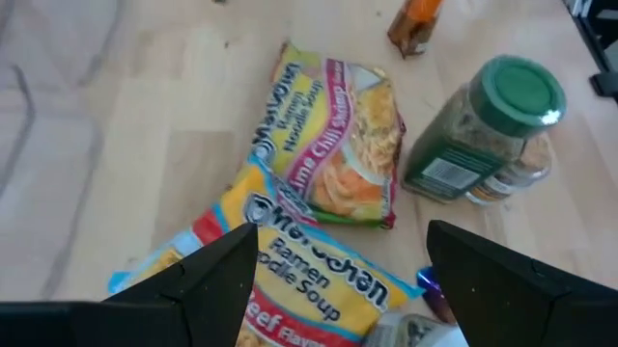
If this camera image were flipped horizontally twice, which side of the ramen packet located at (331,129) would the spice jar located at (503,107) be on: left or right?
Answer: right
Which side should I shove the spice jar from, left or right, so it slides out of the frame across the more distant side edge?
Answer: right
